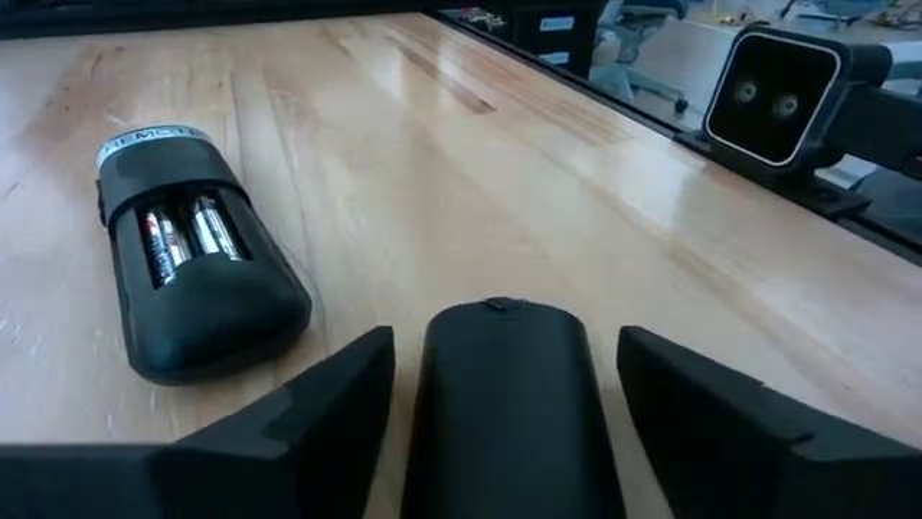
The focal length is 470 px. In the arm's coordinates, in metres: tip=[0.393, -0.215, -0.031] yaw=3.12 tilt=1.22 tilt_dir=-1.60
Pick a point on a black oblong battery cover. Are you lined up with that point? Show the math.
Black oblong battery cover: pixel (503, 397)
Where the gripper would land if lowered straight down: (508, 344)
Gap right in the image ≈ -0.003 m
Gap up in the image ≈ -0.021 m
Image right, in the arm's axes = (cos(yaw), sin(yaw)) = (cos(3.12), sin(3.12)) = (-1.000, 0.022)
Image up, in the arm's axes = (-sin(yaw), cos(yaw)) = (-0.022, -1.000)
Move = gap right × image right + gap up × image up = -0.003 × (-1.000, 0.022) + (-0.021) × (-0.022, -1.000) = (0.003, 0.021) m
Target = tip + move = (0.393, -0.215) + (0.003, 0.021) = (0.396, -0.194) m
Length of the move = √(0.003² + 0.021²) = 0.021 m
Lined up (within 0.02 m)? 0.021 ≥ 0.02, so no
